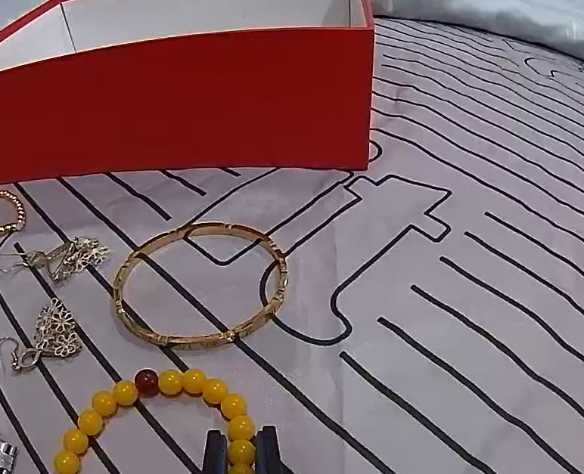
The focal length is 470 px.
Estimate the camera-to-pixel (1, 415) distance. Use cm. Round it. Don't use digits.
thirteen centimetres
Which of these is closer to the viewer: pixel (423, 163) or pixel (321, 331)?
pixel (321, 331)
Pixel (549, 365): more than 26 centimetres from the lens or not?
nope
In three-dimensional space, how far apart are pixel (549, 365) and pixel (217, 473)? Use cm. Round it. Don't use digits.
eleven centimetres
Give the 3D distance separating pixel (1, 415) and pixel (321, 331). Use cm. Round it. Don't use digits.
eleven centimetres
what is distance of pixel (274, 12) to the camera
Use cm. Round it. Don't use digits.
thirty-three centimetres
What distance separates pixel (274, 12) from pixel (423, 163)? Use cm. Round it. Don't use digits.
nineteen centimetres
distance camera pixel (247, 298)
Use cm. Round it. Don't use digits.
sixteen centimetres
